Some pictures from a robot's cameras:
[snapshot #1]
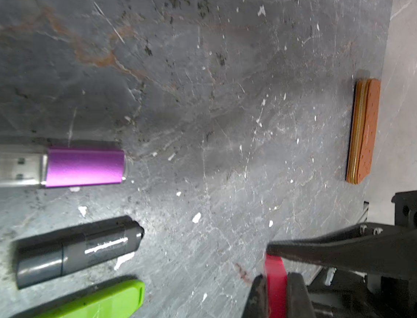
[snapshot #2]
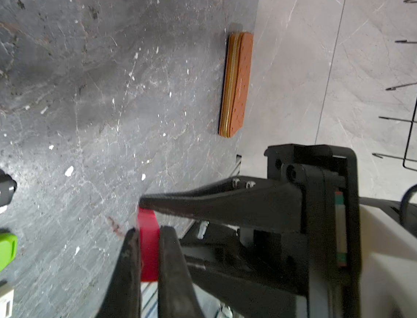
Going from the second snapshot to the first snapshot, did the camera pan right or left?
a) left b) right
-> a) left
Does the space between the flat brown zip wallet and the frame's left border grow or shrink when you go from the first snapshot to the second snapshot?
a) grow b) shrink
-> b) shrink
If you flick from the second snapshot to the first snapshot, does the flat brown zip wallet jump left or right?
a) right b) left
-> a) right
